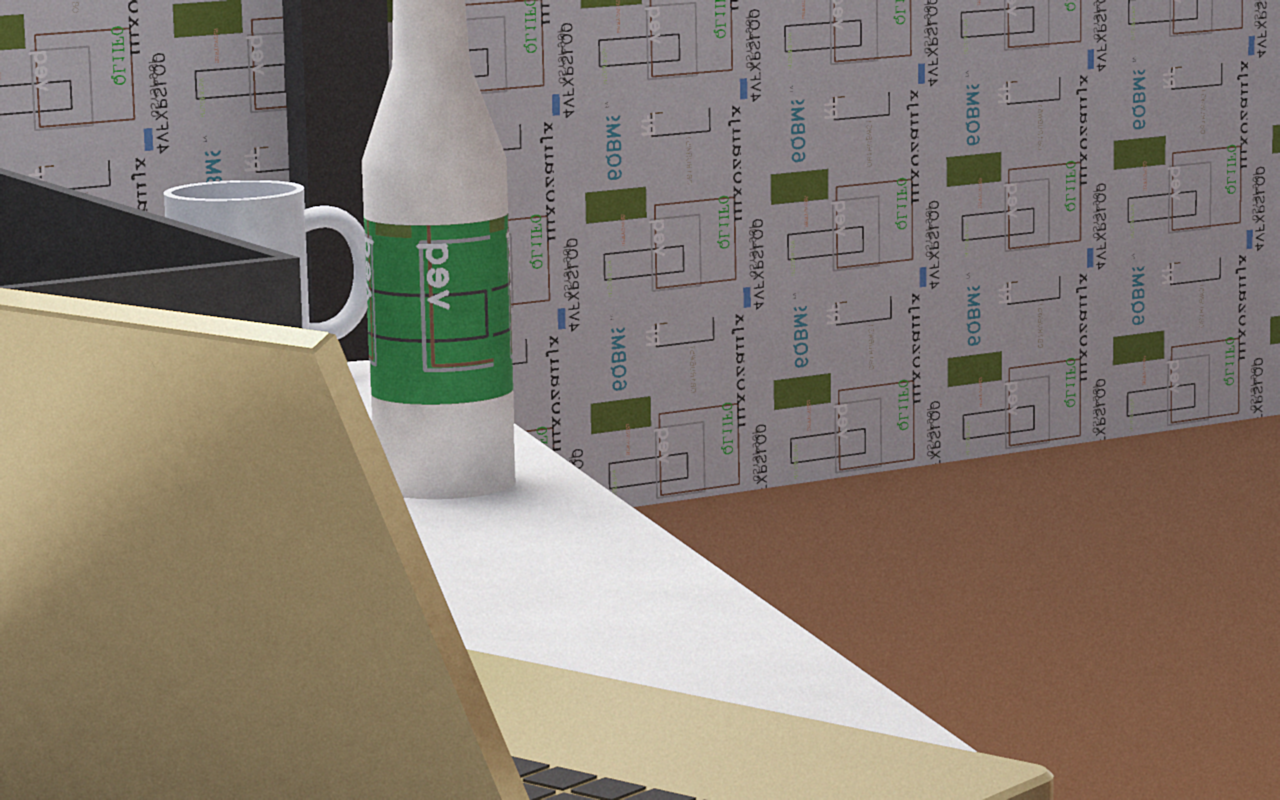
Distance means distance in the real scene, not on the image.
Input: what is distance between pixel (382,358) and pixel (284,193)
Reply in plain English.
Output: They're about 0.27 meters apart.
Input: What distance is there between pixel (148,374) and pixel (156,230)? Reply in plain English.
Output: Around 0.63 meters, point to point.
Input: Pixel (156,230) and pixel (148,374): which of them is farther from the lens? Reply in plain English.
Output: It would be pixel (156,230).
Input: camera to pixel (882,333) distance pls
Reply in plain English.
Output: About 5.61 meters.
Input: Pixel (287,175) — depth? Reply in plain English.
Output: The depth is 5.10 meters.
